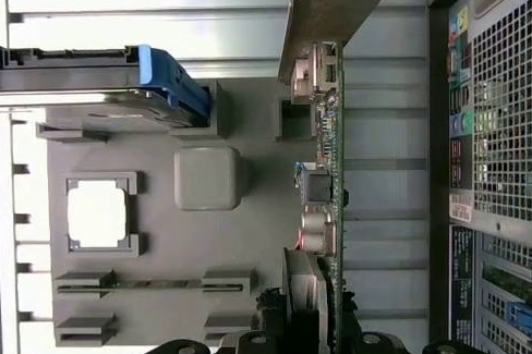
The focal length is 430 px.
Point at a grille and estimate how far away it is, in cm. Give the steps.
Pixel: (523, 113)
Opposite edges: (512, 10), (512, 217)
Size in the image = 217 - 10 = 207 px
Physical size ≈ 11.1 cm
Distance = focal length × physical size / size in the image = 430 × 11.1 / 207 = 23.1 cm
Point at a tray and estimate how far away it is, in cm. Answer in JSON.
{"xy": [158, 244], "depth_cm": 33.5}
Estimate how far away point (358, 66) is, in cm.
33.4
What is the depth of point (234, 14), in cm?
33.5
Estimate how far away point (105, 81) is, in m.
0.18
